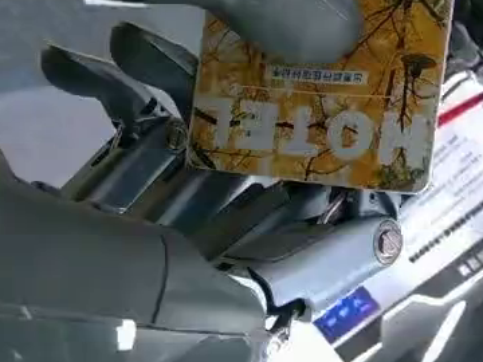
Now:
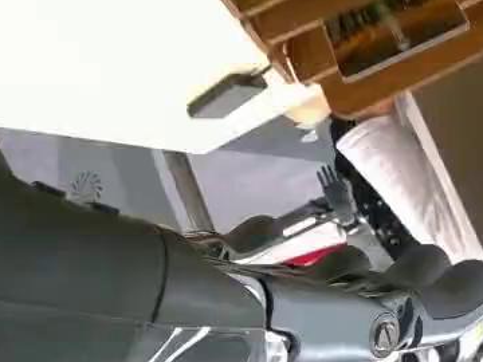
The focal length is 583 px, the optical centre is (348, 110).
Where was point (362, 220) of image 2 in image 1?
out of view
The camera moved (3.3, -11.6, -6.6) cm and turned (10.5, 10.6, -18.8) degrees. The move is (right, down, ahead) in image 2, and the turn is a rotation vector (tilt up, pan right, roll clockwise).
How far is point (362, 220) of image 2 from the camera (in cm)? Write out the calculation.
Same point in image 1: out of view, so can't triangulate
Depth ≈ 211.7 cm
